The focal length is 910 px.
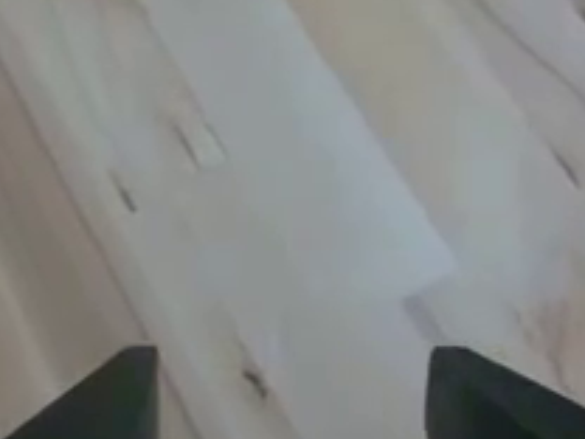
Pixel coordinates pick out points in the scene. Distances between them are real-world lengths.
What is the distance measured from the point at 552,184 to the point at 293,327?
0.092 metres

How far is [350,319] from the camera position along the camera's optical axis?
29.1 centimetres

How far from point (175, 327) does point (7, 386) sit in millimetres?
61

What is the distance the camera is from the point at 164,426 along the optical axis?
11.40 inches

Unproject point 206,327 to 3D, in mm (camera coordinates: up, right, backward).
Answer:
(-35, -28, -295)

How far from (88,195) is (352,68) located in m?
0.099

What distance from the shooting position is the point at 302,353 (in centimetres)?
29.0

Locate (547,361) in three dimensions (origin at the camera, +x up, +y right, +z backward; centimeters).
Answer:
(-4.3, 7.5, -28.2)

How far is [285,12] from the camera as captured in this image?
31.8 cm

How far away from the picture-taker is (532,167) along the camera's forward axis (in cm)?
29.6

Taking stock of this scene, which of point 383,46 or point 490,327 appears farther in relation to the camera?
point 383,46

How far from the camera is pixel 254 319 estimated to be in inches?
11.58

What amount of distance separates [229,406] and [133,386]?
0.664 feet

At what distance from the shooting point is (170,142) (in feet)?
1.021

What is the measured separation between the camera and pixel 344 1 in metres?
0.316

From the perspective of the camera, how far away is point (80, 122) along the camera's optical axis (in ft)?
1.040

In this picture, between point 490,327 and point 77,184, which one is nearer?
point 490,327

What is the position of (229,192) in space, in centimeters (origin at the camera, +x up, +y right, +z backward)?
(0.9, -2.2, -30.5)

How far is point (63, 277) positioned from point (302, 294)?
8.1 cm

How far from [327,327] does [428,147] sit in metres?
0.067
